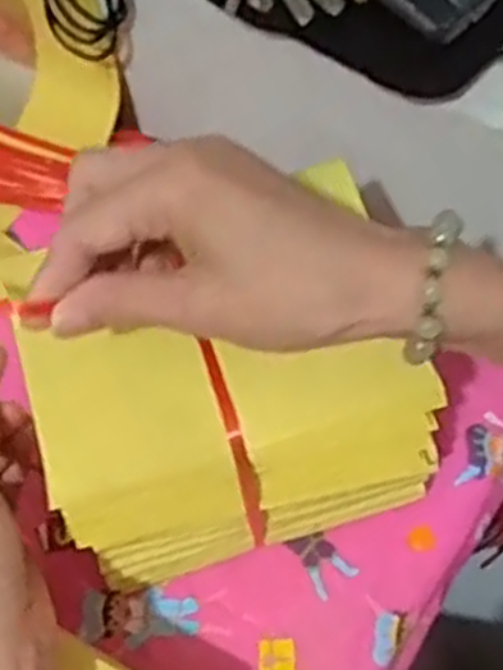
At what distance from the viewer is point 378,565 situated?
49.1 cm

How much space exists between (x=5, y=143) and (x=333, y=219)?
324 millimetres

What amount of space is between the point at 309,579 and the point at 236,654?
52 millimetres

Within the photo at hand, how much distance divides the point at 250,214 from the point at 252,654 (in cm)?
24.8

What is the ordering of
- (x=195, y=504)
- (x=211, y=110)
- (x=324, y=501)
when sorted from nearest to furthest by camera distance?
(x=195, y=504) → (x=324, y=501) → (x=211, y=110)

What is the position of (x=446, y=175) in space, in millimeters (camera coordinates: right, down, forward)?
(96, -78, 499)

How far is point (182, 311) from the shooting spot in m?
0.34

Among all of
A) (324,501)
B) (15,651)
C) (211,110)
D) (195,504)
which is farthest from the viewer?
(211,110)

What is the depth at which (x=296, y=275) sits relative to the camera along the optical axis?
32.4 centimetres

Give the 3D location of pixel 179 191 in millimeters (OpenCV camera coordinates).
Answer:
(-23, -46, 322)

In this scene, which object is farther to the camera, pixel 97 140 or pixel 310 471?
pixel 97 140

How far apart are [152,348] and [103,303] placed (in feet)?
0.13

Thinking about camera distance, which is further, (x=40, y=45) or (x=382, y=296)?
(x=40, y=45)

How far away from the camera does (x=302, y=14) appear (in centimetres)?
45.5

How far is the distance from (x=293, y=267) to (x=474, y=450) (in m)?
0.24

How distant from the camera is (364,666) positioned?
1.547ft

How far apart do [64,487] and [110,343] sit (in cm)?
6.3

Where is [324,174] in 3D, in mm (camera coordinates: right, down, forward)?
(32, -70, 440)

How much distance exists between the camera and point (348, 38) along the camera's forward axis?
18.09 inches

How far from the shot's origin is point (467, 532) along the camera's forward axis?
19.99 inches

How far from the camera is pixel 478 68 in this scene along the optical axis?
45.2 cm

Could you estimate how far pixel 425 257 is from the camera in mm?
323

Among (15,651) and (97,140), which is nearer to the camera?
(15,651)
